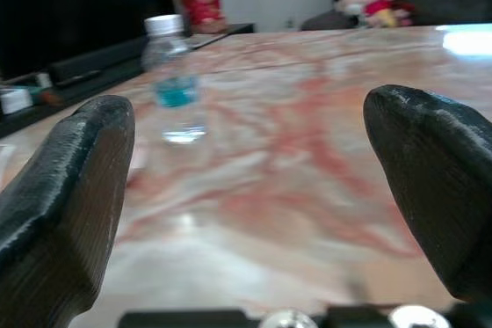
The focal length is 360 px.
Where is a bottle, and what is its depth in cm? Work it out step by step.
Pixel: (166, 54)
Endpoints: (156, 17), (187, 143)
Size in the image = √((187 - 156)² + (143 - 17)²) = 130 px
Physical size ≈ 14.0 cm
Depth = focal length × physical size / size in the image = 360 × 14.0 / 130 = 38.8 cm
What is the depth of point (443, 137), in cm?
6.7
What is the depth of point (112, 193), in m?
0.08
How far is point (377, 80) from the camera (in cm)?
50.7
